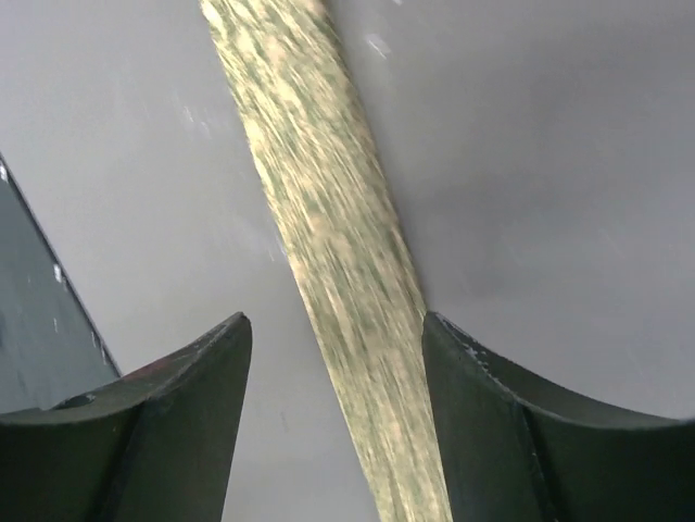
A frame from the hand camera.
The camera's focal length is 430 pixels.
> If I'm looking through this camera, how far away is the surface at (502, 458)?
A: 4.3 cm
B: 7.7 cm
B
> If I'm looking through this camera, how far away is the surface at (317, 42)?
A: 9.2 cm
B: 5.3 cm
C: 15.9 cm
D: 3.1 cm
C
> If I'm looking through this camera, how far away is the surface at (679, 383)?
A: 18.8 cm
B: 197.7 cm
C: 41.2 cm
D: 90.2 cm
A
